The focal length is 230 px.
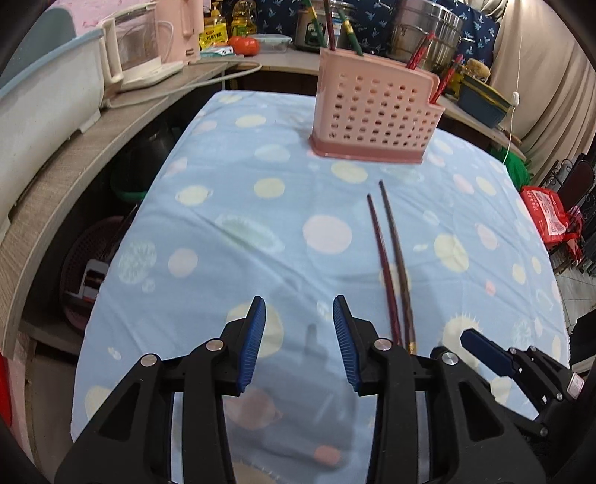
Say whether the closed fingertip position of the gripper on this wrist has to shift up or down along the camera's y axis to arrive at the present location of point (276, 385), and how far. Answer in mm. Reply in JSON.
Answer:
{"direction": "down", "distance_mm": 69}

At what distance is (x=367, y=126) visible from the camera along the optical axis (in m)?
0.260

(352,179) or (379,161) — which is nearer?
(352,179)

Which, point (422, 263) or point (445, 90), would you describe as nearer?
point (422, 263)

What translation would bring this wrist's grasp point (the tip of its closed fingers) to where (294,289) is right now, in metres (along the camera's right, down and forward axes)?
(-0.003, 0.005, 0.057)

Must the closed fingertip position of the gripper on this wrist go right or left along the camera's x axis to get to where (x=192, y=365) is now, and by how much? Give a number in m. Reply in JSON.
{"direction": "left", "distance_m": 0.035}

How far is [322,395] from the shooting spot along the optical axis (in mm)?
140

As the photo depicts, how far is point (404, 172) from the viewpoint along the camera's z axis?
0.295m

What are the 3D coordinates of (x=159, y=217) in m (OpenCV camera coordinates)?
(-0.152, -0.027, 0.217)

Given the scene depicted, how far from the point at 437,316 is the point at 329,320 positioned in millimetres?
106

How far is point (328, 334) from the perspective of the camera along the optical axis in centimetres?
16.7

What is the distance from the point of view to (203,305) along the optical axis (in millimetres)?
171

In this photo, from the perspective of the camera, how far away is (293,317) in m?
0.173

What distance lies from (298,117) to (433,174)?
0.246 metres

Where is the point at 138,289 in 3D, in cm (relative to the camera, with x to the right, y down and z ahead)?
(-14.6, 4.4, 16.9)

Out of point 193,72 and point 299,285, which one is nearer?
point 299,285

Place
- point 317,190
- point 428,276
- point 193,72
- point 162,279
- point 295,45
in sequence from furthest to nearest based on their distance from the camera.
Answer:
1. point 295,45
2. point 193,72
3. point 317,190
4. point 428,276
5. point 162,279

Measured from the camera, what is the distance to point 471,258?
220 millimetres

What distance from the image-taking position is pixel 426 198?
0.269m

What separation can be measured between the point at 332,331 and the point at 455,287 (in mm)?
143

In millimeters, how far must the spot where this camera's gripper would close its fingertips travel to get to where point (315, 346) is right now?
56

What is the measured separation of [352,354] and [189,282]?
15.4cm

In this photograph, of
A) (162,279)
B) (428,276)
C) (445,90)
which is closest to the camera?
(162,279)

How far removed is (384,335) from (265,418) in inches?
4.51

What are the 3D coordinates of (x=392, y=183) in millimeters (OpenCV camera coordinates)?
(123, -76, 277)

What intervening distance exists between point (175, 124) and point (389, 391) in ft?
2.250

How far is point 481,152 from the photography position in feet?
1.379
